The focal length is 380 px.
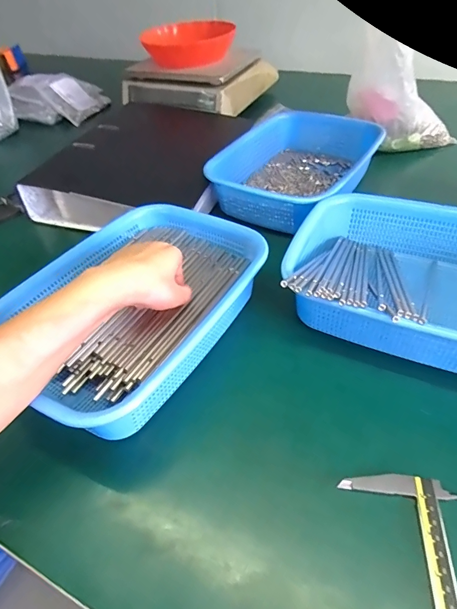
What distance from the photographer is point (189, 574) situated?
0.274 metres

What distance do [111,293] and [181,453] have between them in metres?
0.154

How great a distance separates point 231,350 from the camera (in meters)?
0.420

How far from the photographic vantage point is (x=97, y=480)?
325 mm

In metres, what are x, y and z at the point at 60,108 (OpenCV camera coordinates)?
(-0.397, -0.463, 0.897)

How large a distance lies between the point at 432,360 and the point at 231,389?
205 millimetres

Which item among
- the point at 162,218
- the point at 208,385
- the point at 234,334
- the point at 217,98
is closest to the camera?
the point at 208,385

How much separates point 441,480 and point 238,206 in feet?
1.408

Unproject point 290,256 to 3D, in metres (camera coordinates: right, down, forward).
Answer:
(0.067, -0.053, 0.413)

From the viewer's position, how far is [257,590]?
265 mm

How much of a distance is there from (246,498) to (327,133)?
61.6 centimetres

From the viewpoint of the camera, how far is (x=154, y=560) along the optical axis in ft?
0.922

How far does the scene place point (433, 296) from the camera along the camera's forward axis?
428 millimetres

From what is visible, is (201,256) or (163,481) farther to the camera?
(201,256)

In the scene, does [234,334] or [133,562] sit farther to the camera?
[234,334]

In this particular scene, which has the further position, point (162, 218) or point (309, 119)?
point (309, 119)

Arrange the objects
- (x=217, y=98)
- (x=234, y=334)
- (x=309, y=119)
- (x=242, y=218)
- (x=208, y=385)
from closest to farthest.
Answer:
(x=208, y=385) → (x=234, y=334) → (x=242, y=218) → (x=309, y=119) → (x=217, y=98)

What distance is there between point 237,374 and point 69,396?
6.68 inches

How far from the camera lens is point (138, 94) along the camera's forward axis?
837mm

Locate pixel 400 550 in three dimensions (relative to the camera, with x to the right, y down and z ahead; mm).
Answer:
(124, 177, 273)

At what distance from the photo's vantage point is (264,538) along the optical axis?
28.8 centimetres

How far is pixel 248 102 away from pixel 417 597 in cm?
90.6

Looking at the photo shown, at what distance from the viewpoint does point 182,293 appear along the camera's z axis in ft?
1.234
